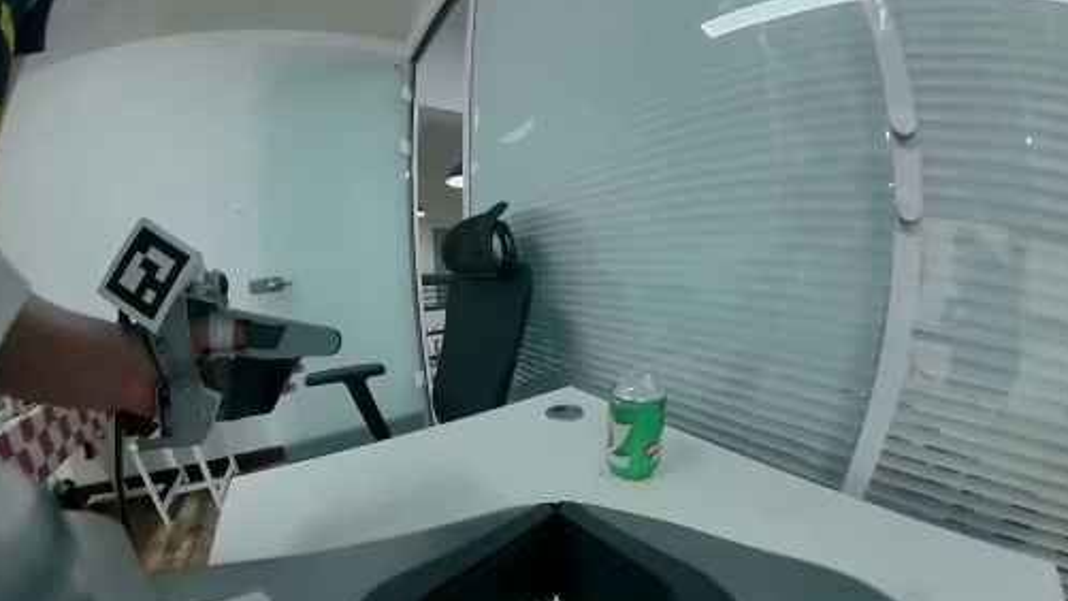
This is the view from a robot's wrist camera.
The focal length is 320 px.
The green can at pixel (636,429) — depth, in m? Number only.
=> 0.333
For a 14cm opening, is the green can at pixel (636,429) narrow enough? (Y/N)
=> Y
